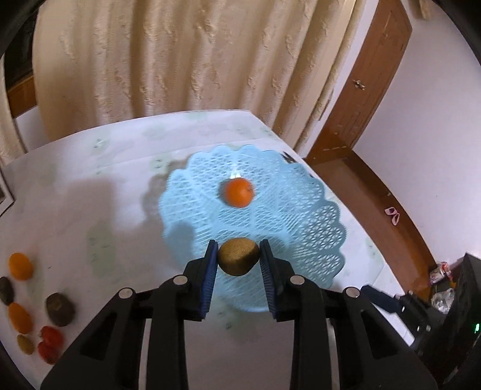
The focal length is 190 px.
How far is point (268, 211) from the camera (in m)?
0.259
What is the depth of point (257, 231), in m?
0.232
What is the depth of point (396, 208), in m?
1.627
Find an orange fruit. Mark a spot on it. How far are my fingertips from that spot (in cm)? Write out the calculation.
Where the fingertips would meet: pixel (238, 246), depth: about 13.1 cm
Orange fruit: pixel (237, 190), depth: about 22.9 cm
Forward = object depth - fingertip depth = 22.9 - 13.1 = 9.8 cm
Right of the fingertips: about -0.1 cm
Down from the fingertips: about -4.4 cm
Distance = sqrt(forward^2 + right^2 + down^2) = sqrt(9.8^2 + (-0.1)^2 + (-4.4)^2) = 10.7 cm
